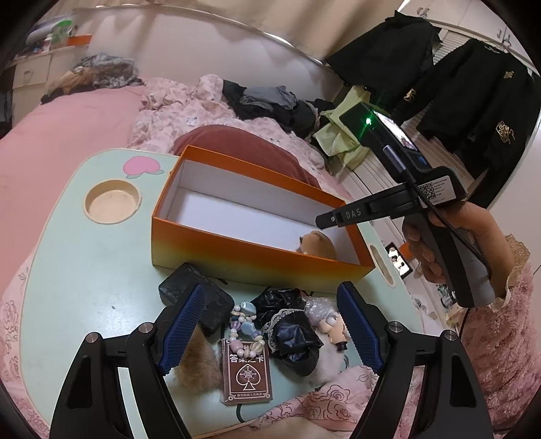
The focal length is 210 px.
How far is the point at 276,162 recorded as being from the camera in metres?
0.413

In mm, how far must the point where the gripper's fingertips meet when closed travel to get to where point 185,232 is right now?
79

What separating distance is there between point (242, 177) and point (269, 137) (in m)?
0.689

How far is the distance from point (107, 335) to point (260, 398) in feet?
0.452

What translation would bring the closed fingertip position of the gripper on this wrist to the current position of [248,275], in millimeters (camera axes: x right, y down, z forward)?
(-23, 12, 78)

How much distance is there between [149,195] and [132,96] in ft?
3.280

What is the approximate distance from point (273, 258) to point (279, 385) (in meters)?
0.125

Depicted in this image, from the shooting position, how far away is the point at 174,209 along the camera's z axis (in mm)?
241

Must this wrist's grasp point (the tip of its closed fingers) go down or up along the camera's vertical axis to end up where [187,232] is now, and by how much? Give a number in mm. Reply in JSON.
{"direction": "up", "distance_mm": 32}

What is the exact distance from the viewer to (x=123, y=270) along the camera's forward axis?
160 mm

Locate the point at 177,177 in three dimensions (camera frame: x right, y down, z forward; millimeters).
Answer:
(-112, -62, 229)

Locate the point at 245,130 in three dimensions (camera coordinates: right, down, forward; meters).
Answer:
(-0.087, -0.343, 0.660)

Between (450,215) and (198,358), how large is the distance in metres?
0.222

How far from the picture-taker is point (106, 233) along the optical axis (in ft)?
0.562

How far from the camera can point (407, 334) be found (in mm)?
62

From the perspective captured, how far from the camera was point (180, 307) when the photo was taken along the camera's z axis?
8.4cm

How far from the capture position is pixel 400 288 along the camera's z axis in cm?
35.5

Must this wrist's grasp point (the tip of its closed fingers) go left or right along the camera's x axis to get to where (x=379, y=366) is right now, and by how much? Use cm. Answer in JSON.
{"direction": "right", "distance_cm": 3.9}

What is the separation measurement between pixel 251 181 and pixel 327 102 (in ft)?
4.080

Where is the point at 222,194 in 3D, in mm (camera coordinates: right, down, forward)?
(-68, -50, 286)

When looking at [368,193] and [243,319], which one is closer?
[243,319]

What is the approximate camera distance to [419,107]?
2.128 feet

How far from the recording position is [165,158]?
289 millimetres

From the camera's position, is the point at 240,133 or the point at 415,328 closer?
the point at 415,328

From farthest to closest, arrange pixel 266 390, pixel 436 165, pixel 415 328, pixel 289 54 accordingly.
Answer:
pixel 289 54, pixel 436 165, pixel 415 328, pixel 266 390

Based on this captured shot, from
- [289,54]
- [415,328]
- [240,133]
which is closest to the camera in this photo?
[415,328]

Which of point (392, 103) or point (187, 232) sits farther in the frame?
point (392, 103)
